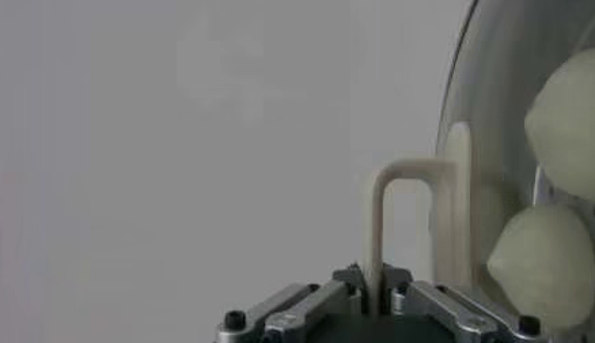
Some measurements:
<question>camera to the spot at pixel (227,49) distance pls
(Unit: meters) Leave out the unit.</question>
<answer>0.533</answer>
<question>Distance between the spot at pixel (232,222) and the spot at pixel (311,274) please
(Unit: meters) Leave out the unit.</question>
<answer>0.106</answer>
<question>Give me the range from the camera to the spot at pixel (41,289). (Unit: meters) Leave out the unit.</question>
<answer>0.517</answer>
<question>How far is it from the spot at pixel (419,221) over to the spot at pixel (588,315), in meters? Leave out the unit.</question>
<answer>0.266</answer>
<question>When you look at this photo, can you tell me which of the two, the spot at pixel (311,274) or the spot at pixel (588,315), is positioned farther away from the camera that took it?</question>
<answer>spot at pixel (311,274)</answer>
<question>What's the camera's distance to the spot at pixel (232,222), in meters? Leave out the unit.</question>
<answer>0.516</answer>
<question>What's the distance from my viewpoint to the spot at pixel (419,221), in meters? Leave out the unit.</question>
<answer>0.504</answer>
